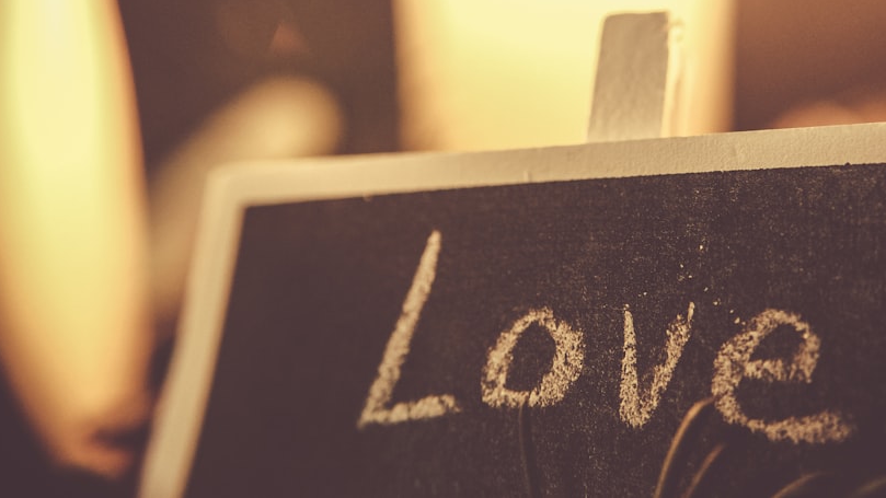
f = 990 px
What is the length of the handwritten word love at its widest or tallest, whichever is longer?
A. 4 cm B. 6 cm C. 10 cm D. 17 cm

A. 4 cm

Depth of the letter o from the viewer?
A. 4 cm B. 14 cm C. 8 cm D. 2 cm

C. 8 cm

